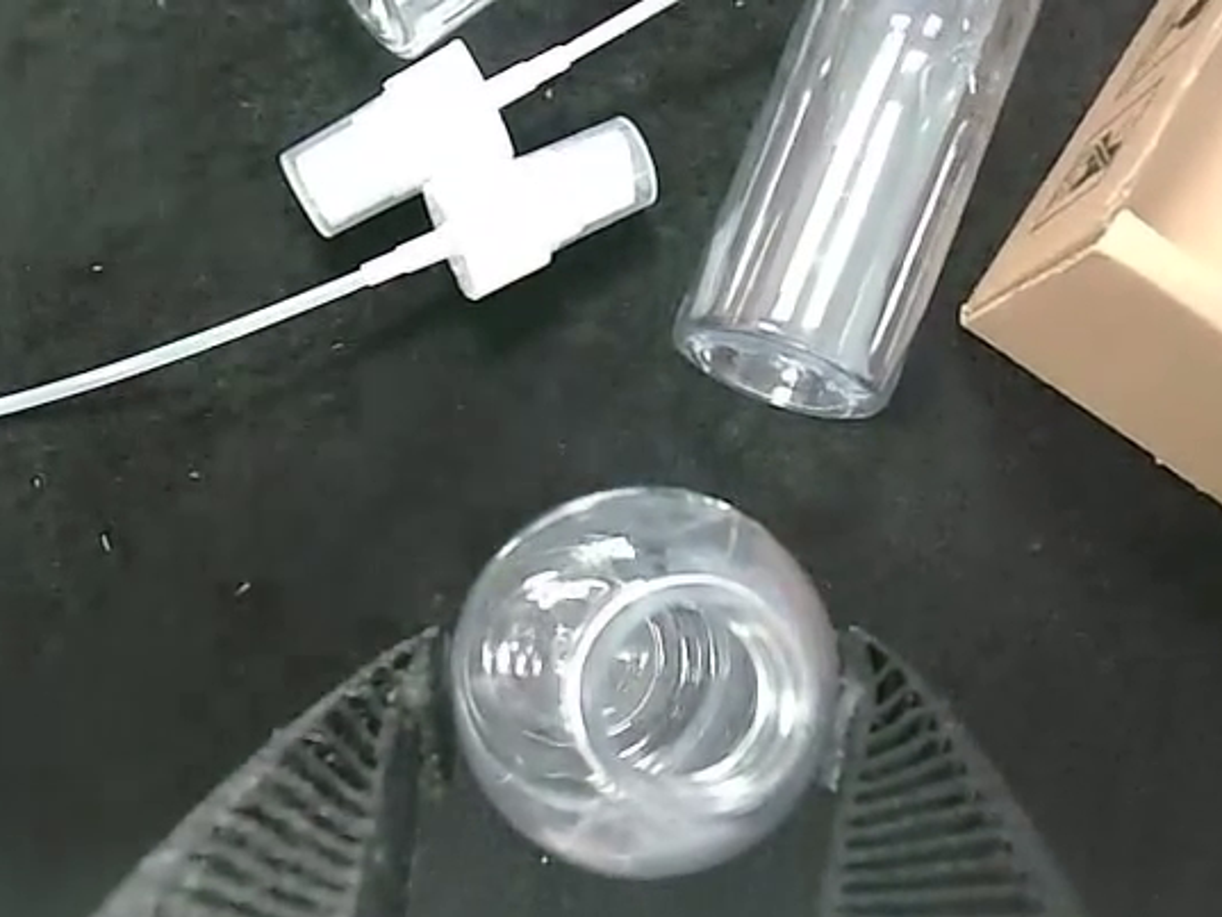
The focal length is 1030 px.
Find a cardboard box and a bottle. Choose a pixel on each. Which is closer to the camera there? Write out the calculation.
Cardboard box: pixel (1145, 285), depth ≈ 15.7 cm
Bottle: pixel (856, 176), depth ≈ 19.7 cm
Comparison: 15.7 < 19.7
Answer: cardboard box
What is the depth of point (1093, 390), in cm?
20.1
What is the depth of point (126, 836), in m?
0.203
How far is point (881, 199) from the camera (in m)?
0.197
